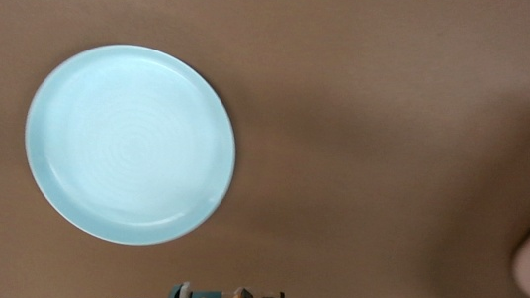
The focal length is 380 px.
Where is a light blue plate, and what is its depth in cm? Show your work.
Position in the image: (130, 140)
Opposite edges: (26, 145), (233, 145)
Size in the image = 233 - 26 = 207 px
Actual size ≈ 18.7 cm
Distance = focal length · actual size / size in the image = 380 · 18.7 / 207 = 34.3 cm
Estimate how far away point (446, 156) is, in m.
0.39
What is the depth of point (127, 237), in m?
0.38
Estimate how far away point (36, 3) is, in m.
0.32
